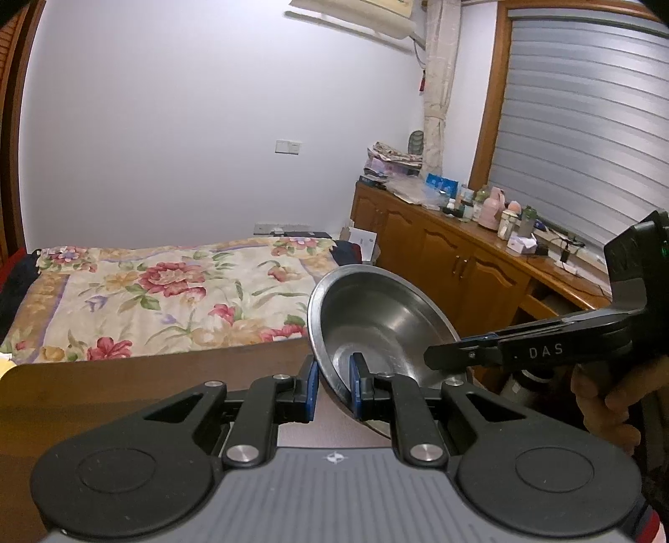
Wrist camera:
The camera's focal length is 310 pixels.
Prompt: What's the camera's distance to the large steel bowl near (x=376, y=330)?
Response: 22.4 centimeters

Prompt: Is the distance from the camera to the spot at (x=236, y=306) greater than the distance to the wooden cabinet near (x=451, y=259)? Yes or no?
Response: no

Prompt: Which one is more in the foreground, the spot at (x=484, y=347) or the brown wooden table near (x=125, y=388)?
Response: the spot at (x=484, y=347)

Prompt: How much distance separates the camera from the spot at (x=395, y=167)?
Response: 204.8 centimeters

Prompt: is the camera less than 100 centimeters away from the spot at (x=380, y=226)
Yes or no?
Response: no

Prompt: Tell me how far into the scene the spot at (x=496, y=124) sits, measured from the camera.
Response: 158.9 centimeters

